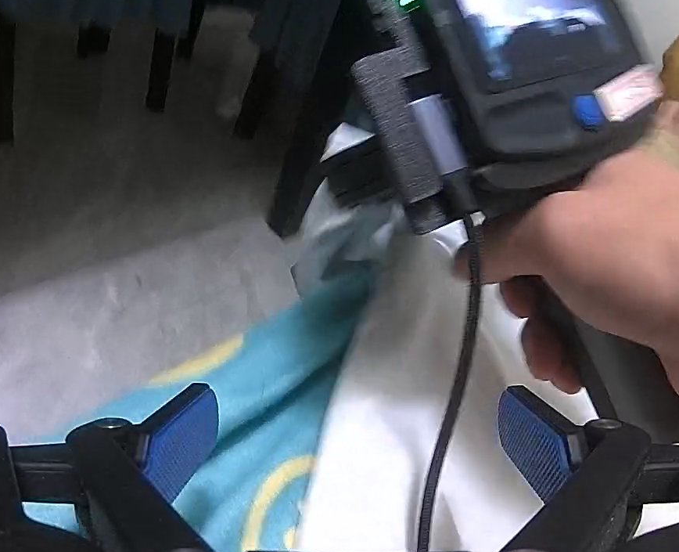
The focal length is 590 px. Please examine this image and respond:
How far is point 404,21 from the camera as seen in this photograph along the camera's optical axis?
15.6cm

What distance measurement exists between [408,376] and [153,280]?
657 mm

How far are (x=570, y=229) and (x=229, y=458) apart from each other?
153 mm

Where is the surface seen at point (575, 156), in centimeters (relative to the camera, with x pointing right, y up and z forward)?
(7.0, 3.5, 16.2)

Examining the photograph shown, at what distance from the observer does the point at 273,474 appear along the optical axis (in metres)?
0.221

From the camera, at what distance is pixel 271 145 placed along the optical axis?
3.908 feet

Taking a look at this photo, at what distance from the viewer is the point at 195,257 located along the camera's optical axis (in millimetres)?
901

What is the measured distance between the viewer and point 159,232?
90.9 centimetres

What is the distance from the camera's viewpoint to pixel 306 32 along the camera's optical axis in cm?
84.8

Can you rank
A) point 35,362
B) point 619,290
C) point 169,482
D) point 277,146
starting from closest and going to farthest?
point 169,482
point 619,290
point 35,362
point 277,146

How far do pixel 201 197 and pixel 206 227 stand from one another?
80 mm

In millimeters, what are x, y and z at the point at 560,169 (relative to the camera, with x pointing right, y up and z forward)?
(65, 31, 161)

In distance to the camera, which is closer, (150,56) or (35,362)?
(35,362)

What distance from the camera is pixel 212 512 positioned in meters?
0.200

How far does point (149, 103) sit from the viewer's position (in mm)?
1110

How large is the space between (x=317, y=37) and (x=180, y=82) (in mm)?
571

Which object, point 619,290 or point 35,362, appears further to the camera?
point 35,362

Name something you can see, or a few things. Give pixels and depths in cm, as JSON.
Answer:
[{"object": "white shirt", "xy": [394, 414], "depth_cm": 24.2}, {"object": "teal bedsheet", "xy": [246, 391], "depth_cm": 24.0}]
